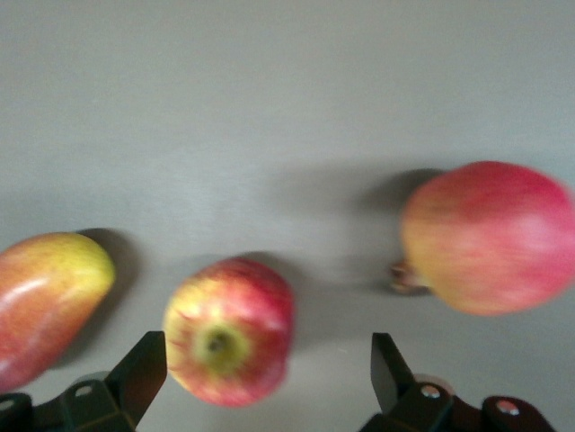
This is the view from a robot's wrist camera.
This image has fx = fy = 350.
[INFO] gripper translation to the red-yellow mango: Left: 4.8 inches, up: 0.6 inches, forward: 1.0 inches.
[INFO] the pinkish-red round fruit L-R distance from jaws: Right: 3.7 inches.
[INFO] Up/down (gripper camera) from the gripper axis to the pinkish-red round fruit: Up.
